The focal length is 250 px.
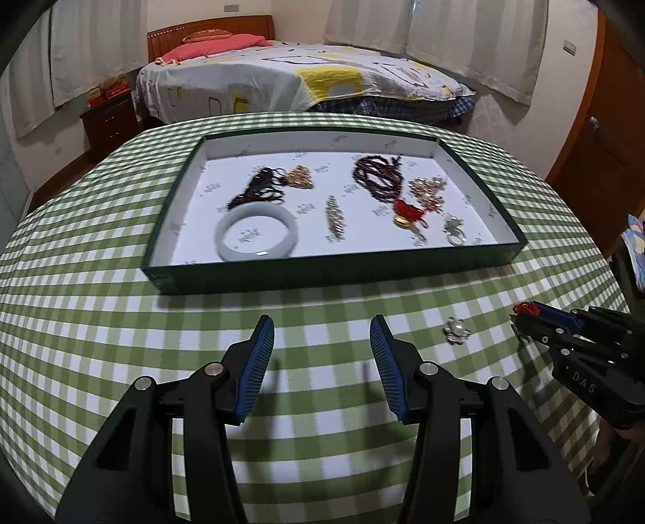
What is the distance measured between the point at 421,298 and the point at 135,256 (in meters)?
0.251

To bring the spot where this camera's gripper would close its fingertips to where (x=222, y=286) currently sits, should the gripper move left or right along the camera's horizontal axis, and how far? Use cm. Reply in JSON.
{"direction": "left", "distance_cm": 6.9}

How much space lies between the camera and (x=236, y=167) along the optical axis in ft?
0.887

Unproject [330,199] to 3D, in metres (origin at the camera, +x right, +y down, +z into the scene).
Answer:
(0.008, -0.057, 0.228)

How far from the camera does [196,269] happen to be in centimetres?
14.2

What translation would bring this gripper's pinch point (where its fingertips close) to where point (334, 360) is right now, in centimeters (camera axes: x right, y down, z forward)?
(0.8, 2.8, 1.6)

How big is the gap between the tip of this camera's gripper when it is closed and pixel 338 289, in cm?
5.1

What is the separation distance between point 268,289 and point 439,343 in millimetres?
128

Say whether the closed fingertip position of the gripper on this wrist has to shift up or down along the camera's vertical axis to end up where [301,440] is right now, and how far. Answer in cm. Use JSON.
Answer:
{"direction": "down", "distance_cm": 6.7}

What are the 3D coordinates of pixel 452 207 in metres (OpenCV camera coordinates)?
(0.149, -0.060, 0.254)

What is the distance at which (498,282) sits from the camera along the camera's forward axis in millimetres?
193

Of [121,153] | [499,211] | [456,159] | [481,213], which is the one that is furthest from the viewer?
[121,153]

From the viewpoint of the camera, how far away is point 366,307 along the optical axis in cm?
17.1

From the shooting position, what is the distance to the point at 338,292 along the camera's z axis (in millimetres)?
178

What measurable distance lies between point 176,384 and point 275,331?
8.8 cm

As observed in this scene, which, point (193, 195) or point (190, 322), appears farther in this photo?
point (193, 195)

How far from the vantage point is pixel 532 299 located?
18.3 cm

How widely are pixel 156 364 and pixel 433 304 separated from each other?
0.205 meters

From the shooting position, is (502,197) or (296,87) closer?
(502,197)

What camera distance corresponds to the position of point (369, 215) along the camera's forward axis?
231 mm

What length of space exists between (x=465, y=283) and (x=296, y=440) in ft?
0.586

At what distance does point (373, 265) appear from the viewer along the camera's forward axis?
0.167 meters

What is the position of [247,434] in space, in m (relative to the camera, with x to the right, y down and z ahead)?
(-0.043, 0.100, 0.111)

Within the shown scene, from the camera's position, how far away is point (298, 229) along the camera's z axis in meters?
0.212

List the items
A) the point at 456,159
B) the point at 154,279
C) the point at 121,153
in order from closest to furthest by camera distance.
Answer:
the point at 154,279
the point at 456,159
the point at 121,153

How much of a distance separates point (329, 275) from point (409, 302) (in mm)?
64

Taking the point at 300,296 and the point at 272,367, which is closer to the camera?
the point at 272,367
